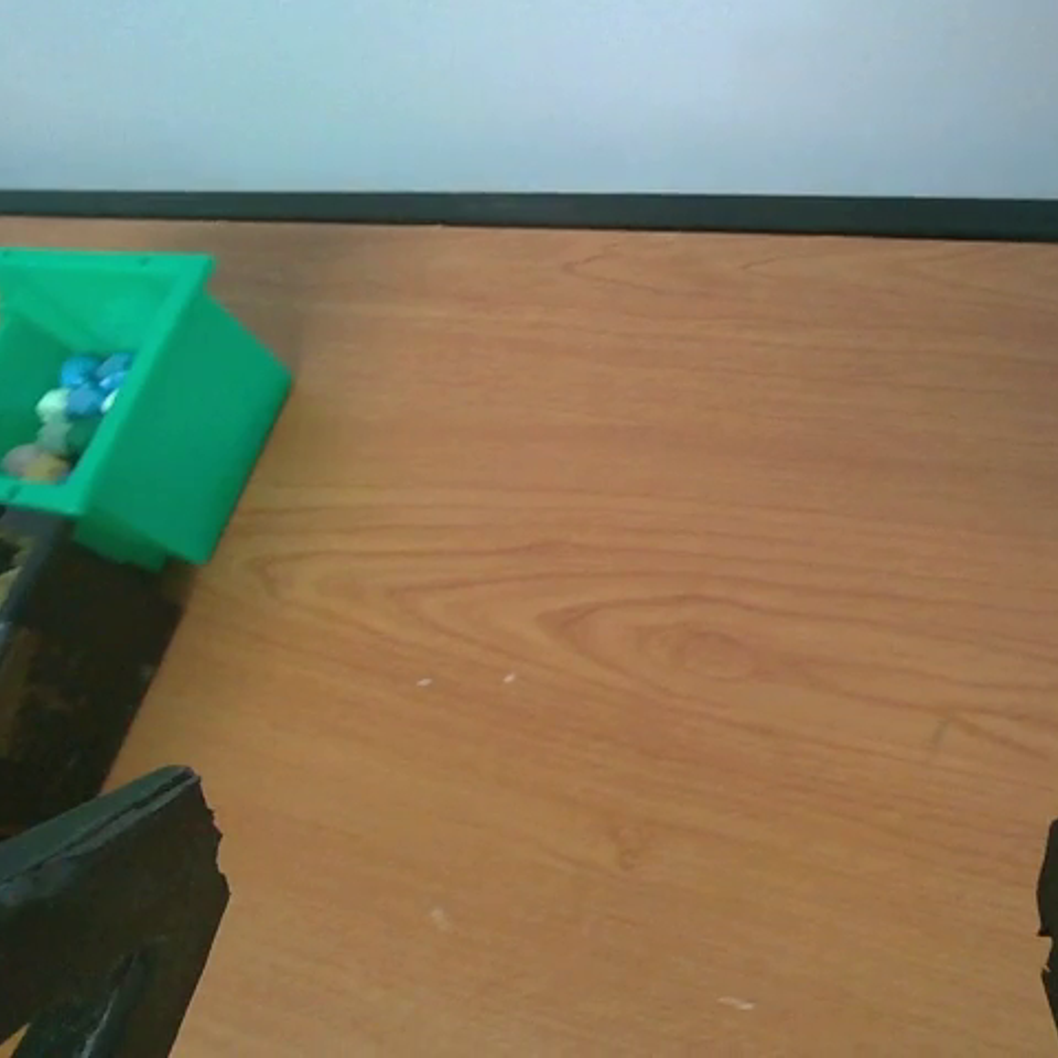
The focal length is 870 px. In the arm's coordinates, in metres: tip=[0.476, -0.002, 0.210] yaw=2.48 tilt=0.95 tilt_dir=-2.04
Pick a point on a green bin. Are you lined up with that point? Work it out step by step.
Green bin: pixel (148, 497)
Going straight down, the gripper lands at: (800, 922)
Error right in the image ≈ -0.246 m
Error up in the image ≈ 0.153 m
Image right, in the arm's axes = (cos(yaw), sin(yaw)) = (cos(2.48), sin(2.48)) = (-0.789, 0.614)
Image up, in the arm's axes = (-sin(yaw), cos(yaw)) = (-0.614, -0.789)
Move = error right × image right + error up × image up = -0.246 × (-0.789, 0.614) + 0.153 × (-0.614, -0.789) = (0.100, -0.272) m
Goal = tip + move = (0.476, -0.002) + (0.100, -0.272) = (0.576, -0.274) m
Length of the move = √(0.100² + (-0.272)²) = 0.290 m
Lined up (within 0.02 m)? 0.290 ≥ 0.02, so no
